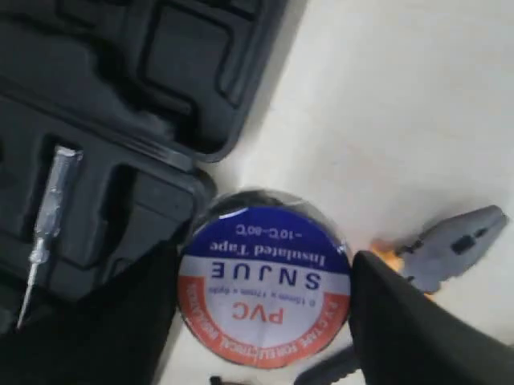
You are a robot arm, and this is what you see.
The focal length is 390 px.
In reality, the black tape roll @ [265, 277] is 5.0 cm wide.
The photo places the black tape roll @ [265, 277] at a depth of 11.5 cm.
